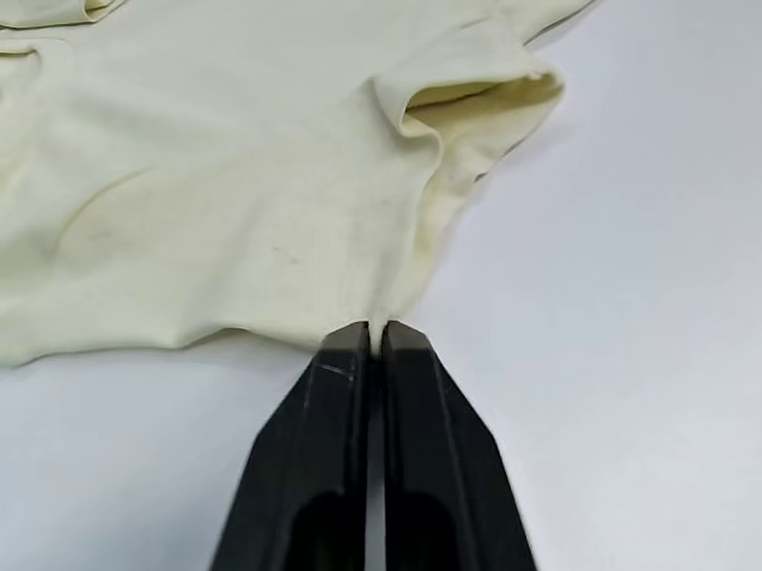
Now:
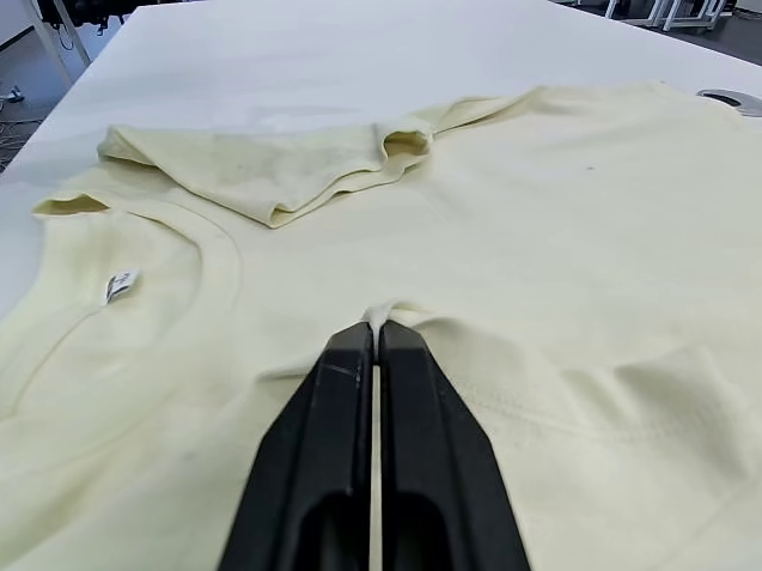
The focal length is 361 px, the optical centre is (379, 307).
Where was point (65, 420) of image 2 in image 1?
out of view
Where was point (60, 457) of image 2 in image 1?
out of view
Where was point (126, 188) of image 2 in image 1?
out of view
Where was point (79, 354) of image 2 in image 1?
out of view
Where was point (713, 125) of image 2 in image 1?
out of view
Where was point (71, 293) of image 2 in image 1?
out of view
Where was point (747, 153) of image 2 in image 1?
out of view
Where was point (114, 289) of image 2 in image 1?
out of view
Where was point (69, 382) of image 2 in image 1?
out of view
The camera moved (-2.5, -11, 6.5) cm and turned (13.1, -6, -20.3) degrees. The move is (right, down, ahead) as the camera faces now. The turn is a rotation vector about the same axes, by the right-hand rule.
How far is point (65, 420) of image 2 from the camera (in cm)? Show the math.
In image 1: out of view, so can't triangulate
Estimated depth ≈ 11.4 cm
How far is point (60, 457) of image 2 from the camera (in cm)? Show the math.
In image 1: out of view, so can't triangulate
Estimated depth ≈ 10.5 cm
